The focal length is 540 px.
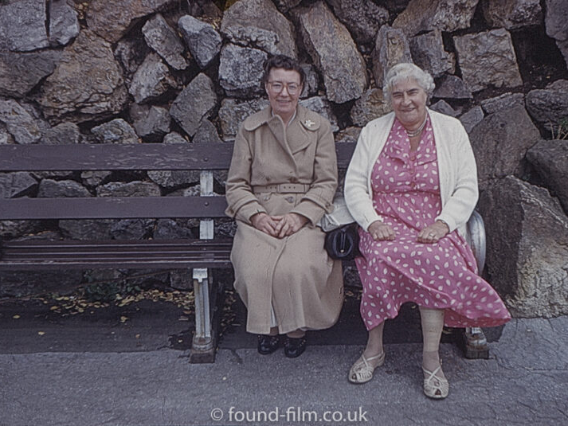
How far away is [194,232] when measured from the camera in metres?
4.07

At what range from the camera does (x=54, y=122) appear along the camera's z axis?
3970mm

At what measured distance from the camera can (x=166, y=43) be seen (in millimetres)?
3985

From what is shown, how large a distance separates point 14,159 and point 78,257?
2.67 feet

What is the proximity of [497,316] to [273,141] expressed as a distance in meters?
1.50

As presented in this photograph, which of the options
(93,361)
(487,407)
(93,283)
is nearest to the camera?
(487,407)

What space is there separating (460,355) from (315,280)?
0.93 m

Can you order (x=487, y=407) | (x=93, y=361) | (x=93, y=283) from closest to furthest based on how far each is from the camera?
(x=487, y=407) < (x=93, y=361) < (x=93, y=283)

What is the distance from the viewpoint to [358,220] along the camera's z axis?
2844 mm

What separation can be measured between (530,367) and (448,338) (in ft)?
1.51

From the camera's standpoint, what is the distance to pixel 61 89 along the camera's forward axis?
12.8 ft

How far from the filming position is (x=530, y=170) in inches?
143

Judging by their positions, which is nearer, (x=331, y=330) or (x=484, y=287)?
(x=484, y=287)

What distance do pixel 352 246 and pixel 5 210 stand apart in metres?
2.15

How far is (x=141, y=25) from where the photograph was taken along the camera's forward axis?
13.2 feet

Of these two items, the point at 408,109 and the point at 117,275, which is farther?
the point at 117,275

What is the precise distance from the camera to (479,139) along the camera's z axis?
12.0 ft

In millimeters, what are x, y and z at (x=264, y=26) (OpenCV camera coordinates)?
(-148, -1388, 3988)

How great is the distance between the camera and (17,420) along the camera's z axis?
243 cm

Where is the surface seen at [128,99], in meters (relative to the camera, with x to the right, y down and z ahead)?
(-1.16, -0.85, 4.02)

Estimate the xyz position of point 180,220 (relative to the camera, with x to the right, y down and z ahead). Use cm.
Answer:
(-78, 6, 402)

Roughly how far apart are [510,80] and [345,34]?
1.32 metres

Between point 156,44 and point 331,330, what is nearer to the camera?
point 331,330
